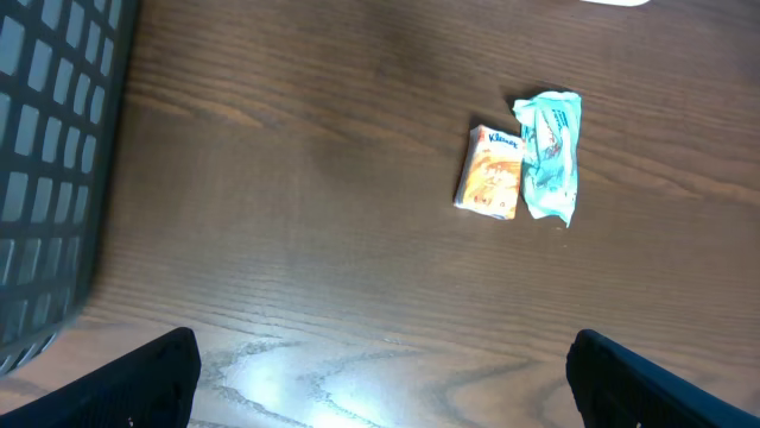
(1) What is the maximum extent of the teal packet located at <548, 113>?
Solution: 4.4 inches
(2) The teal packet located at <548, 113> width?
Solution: 1.7 inches
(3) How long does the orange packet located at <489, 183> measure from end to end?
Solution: 2.9 inches
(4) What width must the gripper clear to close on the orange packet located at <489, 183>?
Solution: 1.9 inches
